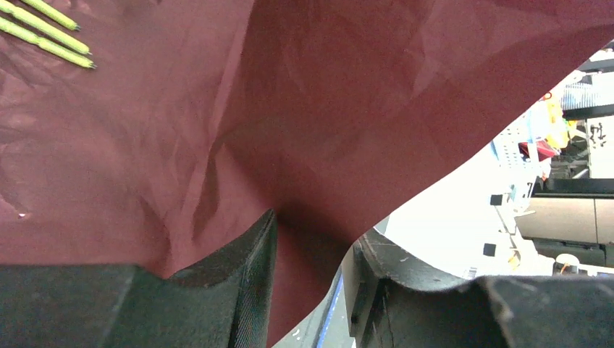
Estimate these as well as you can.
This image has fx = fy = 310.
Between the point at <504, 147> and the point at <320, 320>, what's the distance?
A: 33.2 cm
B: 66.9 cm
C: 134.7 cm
B
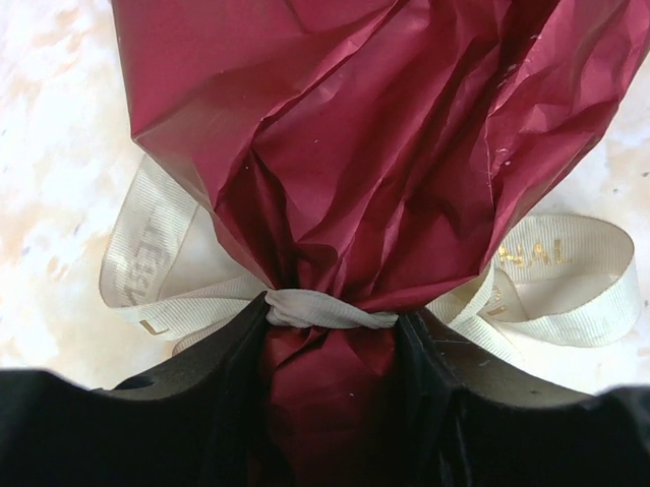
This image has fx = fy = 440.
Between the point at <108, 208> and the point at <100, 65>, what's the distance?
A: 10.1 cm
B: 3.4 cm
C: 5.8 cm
C
